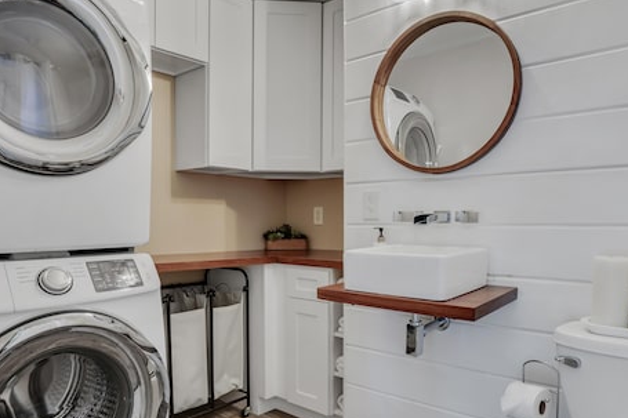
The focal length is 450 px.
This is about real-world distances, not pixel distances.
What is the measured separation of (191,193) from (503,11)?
192 cm

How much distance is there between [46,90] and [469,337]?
5.47 ft

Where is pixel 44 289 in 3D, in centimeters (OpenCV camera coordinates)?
(-75, 22, 126)

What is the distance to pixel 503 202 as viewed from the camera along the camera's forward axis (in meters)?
1.62

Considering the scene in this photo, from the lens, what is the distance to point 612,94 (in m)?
1.40

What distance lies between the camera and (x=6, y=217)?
1277 millimetres

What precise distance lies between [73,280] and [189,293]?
1.20 m

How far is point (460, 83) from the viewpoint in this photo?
1739 millimetres

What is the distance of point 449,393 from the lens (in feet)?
5.69

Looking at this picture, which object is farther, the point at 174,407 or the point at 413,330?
the point at 174,407

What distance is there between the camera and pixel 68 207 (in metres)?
1.39

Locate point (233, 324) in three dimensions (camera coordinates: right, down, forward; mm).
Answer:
(-439, 639, 2474)

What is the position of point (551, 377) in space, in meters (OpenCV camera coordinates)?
(0.81, 0.57, 1.50)

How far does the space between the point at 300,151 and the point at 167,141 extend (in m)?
0.77

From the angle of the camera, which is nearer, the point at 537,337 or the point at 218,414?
the point at 537,337

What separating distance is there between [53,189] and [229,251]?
5.02ft

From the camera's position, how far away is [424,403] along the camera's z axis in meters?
1.80

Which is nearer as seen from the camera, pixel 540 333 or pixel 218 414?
pixel 540 333

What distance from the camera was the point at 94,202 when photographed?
145cm

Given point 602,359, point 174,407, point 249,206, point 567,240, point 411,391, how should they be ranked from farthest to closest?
1. point 249,206
2. point 174,407
3. point 411,391
4. point 567,240
5. point 602,359

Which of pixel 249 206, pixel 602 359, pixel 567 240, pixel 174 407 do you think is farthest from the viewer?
pixel 249 206

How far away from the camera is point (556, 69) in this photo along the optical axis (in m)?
1.50

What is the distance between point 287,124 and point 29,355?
1.78 metres
